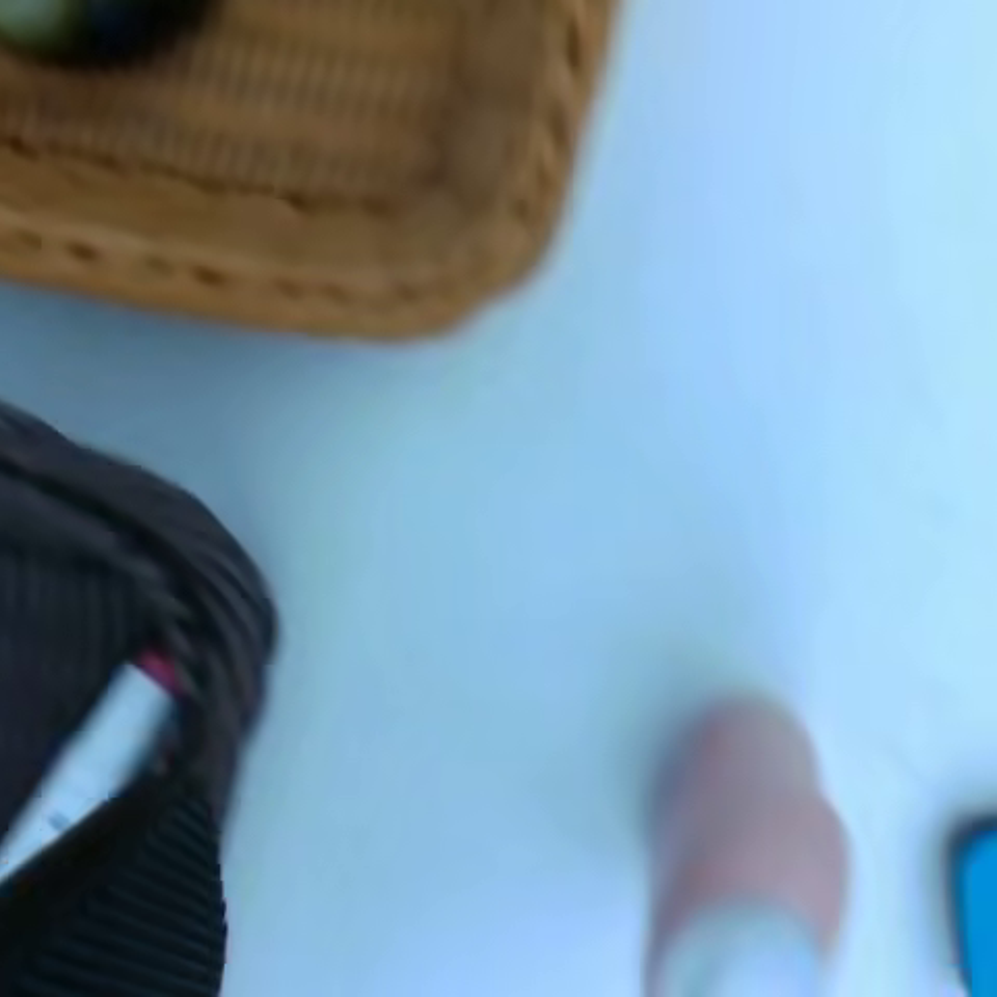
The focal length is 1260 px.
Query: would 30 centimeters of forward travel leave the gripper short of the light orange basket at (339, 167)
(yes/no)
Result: No
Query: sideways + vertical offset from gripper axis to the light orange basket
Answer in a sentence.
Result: The lateral and vertical move bringing the gripper in line with the light orange basket is 5.9 centimeters to the left and 3.3 centimeters up.
